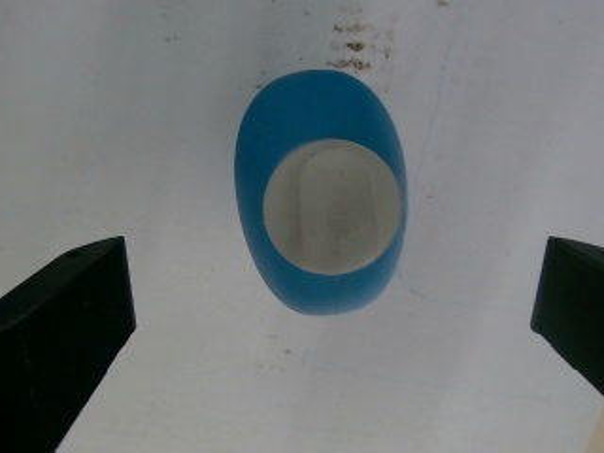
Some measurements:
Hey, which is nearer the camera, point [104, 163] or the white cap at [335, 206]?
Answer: The white cap at [335, 206], by the look of it.
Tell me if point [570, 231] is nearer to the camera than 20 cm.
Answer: No.
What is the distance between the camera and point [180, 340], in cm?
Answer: It's 31.0 cm away.
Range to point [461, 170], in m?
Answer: Roughly 0.287 m from the viewpoint.
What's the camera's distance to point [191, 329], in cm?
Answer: The camera is 30.8 cm from point [191, 329].
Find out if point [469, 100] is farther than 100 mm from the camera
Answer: Yes.
